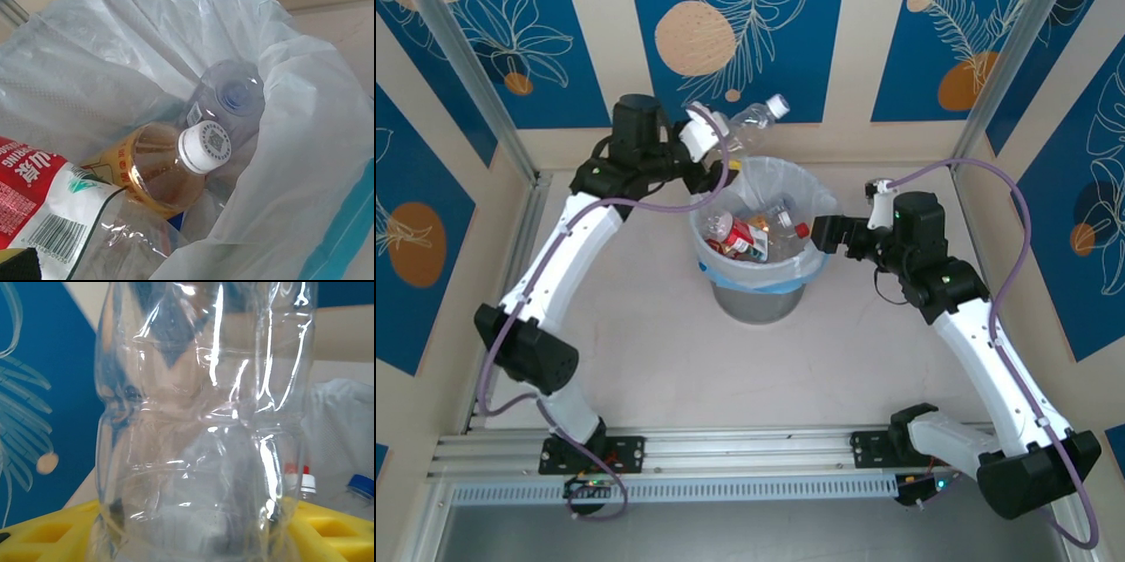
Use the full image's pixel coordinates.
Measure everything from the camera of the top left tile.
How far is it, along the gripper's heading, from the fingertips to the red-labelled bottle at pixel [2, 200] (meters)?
0.100 meters
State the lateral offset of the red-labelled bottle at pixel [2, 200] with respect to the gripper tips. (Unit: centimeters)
Left by 12.3 centimeters
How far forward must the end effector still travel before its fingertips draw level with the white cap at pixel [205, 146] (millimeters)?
128 millimeters
